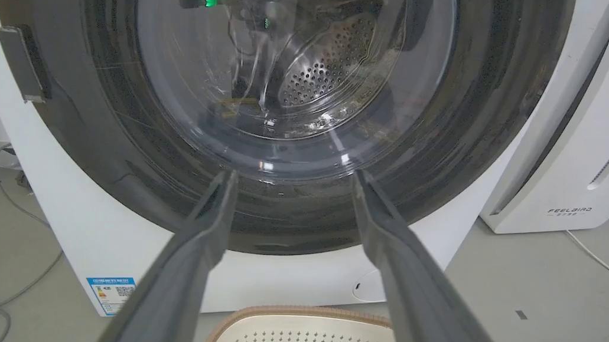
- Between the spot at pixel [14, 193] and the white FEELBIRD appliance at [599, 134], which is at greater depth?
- the spot at pixel [14, 193]
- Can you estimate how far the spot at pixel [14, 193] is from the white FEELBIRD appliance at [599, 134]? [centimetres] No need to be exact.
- about 143 cm
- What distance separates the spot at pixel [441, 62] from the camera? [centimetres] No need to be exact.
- about 32 cm
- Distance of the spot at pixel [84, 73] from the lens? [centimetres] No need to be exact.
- about 24 cm
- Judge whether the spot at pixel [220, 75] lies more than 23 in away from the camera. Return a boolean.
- false
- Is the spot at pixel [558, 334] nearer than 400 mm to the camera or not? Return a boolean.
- false
